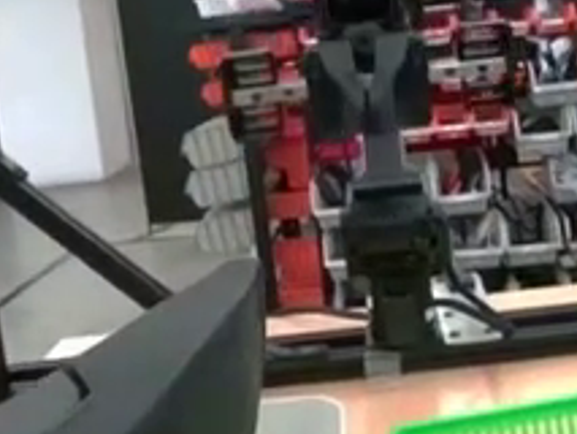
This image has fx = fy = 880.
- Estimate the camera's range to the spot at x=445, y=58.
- around 237.7 cm
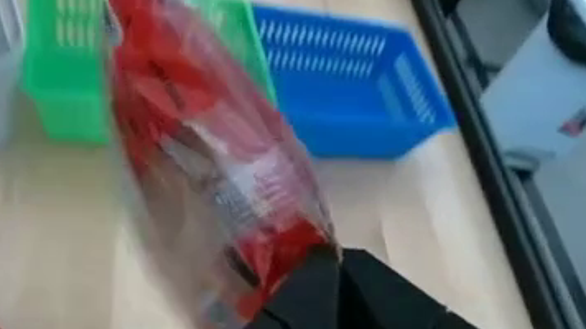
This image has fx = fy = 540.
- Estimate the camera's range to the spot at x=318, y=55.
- around 45.5 cm
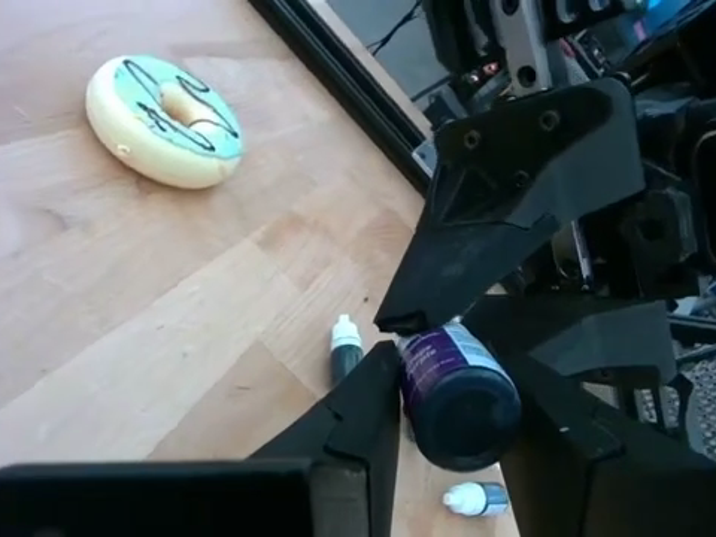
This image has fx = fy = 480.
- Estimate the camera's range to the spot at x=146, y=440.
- around 19.3 cm
